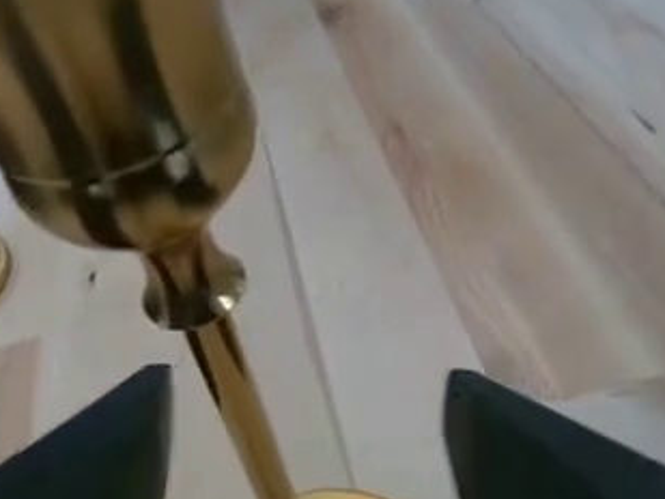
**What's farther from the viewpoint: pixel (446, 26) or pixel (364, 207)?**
pixel (446, 26)

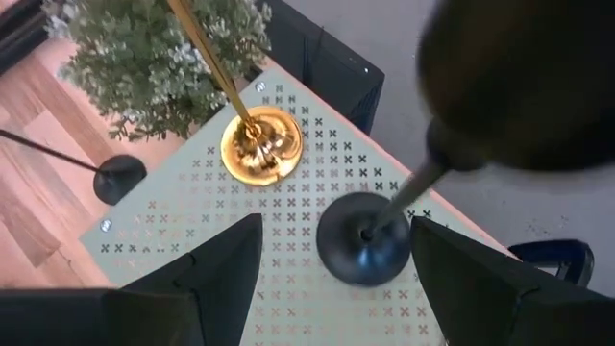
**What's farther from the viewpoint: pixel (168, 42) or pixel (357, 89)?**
pixel (357, 89)

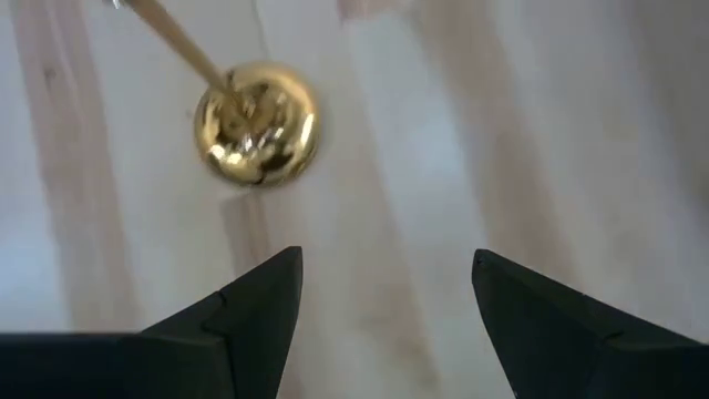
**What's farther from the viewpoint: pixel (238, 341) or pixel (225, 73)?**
pixel (225, 73)

